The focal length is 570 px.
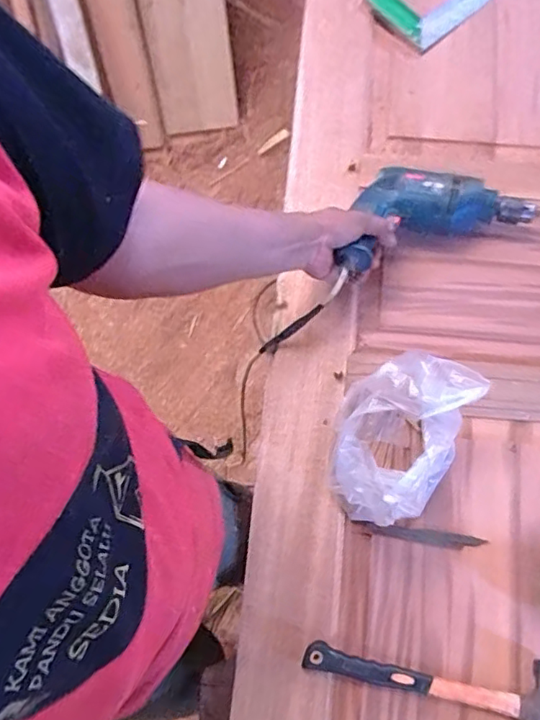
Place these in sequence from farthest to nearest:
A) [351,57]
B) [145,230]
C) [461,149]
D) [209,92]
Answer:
1. [209,92]
2. [351,57]
3. [461,149]
4. [145,230]

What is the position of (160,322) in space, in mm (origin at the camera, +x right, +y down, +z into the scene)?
(-320, -94, 1793)

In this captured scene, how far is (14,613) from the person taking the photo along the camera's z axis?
251mm

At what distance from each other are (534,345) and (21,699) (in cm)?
67.5

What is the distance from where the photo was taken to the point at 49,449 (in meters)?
0.25

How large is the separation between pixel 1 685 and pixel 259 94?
2.26m

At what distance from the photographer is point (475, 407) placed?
692 mm

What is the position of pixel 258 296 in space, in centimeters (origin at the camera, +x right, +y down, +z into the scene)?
(-2.5, -17.8, 180.3)

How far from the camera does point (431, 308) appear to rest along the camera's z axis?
0.75m

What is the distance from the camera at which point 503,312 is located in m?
0.74

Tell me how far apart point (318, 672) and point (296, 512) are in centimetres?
17.9

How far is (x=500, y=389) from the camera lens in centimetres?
69.5

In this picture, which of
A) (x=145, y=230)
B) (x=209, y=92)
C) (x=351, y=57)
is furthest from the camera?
(x=209, y=92)

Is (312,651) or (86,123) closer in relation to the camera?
(86,123)

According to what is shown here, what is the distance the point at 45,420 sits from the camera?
0.803 feet

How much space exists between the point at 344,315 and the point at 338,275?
6.5cm

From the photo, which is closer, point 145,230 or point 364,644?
point 145,230

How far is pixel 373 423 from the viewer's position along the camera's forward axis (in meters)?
0.60

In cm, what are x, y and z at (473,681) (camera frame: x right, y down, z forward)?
(22.3, 35.3, 55.7)

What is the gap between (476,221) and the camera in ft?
2.51

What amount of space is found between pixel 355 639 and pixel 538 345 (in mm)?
437

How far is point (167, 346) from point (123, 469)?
4.764 ft

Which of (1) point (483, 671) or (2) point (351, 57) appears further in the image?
(2) point (351, 57)
